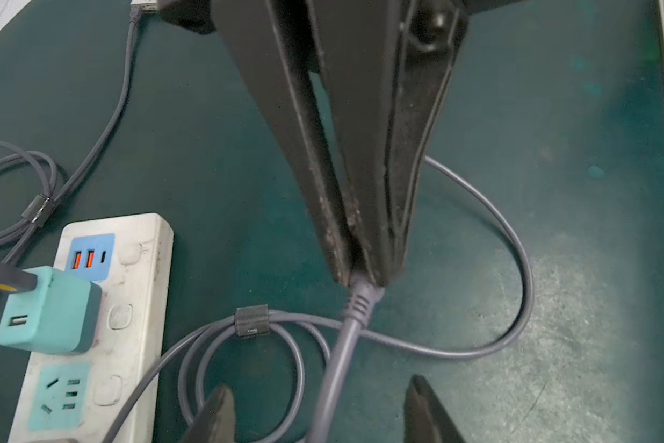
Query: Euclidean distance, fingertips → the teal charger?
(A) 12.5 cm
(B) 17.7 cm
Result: B
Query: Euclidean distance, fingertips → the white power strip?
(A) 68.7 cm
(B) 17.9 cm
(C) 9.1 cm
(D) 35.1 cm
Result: B
